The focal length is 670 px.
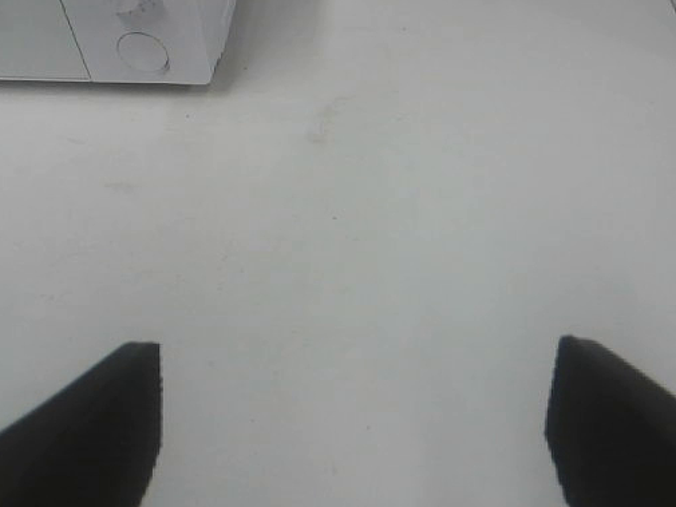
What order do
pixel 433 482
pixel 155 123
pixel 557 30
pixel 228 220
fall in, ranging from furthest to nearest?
1. pixel 557 30
2. pixel 155 123
3. pixel 228 220
4. pixel 433 482

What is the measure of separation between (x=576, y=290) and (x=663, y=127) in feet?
0.587

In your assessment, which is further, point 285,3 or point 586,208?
point 285,3

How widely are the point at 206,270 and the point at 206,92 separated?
17.1 cm

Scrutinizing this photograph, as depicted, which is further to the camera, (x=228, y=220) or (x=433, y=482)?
(x=228, y=220)

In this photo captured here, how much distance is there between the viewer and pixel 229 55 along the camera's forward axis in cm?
55.4

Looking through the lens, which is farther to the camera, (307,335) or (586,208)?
(586,208)

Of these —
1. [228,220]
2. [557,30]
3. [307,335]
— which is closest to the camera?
[307,335]

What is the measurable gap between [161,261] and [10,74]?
210 mm

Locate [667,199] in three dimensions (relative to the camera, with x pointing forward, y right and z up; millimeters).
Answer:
(458, 228, 37)

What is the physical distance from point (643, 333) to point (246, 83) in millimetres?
342

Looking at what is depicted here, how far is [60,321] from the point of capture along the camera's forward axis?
0.408 m

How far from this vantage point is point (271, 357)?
1.285 ft

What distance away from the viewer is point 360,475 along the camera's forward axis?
1.155ft

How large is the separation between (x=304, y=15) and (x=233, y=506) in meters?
0.414

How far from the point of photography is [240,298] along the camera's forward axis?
0.415 metres

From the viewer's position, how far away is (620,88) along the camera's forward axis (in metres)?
0.529

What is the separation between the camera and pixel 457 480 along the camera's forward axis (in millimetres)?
349

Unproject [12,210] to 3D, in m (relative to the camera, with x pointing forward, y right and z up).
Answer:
(0.459, -0.219, 0.029)

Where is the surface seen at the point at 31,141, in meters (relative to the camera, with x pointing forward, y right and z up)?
(0.498, -0.225, 0.083)

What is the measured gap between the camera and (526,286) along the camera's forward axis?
416 millimetres

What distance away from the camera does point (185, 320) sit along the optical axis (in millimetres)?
407
